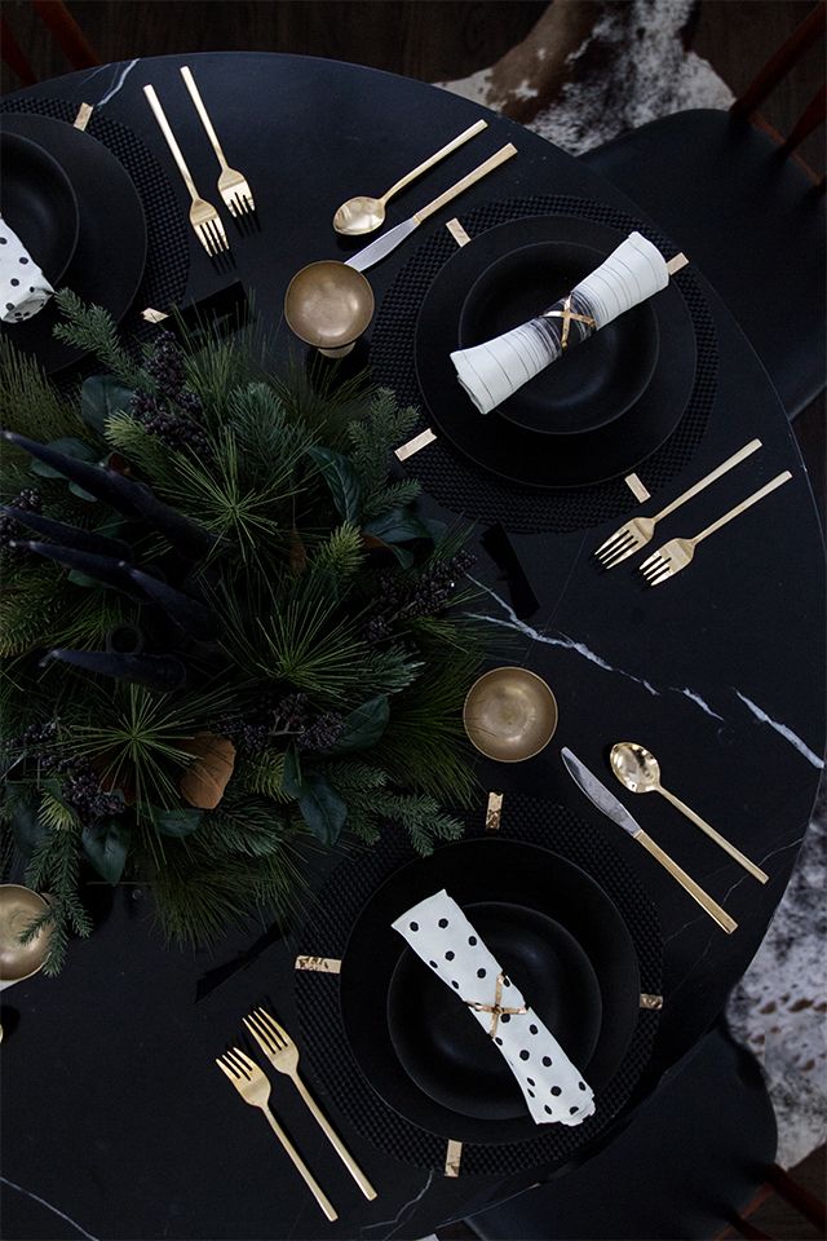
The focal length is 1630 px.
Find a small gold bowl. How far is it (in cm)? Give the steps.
Pixel: (509, 714)
Opposite edges: (503, 668), (517, 762)
Size in the image = √((517 − 503)² + (762 − 668)²) = 95 px
Physical size ≈ 8.9 cm
Distance = focal length × physical size / size in the image = 1630 × 8.9 / 95 = 152.7 cm
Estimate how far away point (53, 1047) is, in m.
1.572
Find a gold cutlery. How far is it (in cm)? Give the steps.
Pixel: (290, 1067)
Opposite edges: (253, 1010), (372, 1197)
Size in the image = √((372 − 253)² + (1197 − 1010)²) = 222 px
Physical size ≈ 21.1 cm
Distance = focal length × physical size / size in the image = 1630 × 21.1 / 222 = 154.9 cm
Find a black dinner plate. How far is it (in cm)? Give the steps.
Pixel: (482, 887)
Opposite edges: (353, 1052), (604, 892)
Size in the image = √((604 − 353)² + (1052 − 892)²) = 298 px
Physical size ≈ 28.1 cm
Distance = focal length × physical size / size in the image = 1630 × 28.1 / 298 = 153.7 cm
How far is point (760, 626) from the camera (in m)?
1.604
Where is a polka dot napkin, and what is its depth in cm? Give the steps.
Pixel: (496, 1008)
Opposite edges: (419, 902), (582, 1120)
Size in the image = √((582 − 419)² + (1120 − 902)²) = 272 px
Physical size ≈ 24.8 cm
Distance = focal length × physical size / size in the image = 1630 × 24.8 / 272 = 148.6 cm
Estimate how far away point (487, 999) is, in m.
1.488
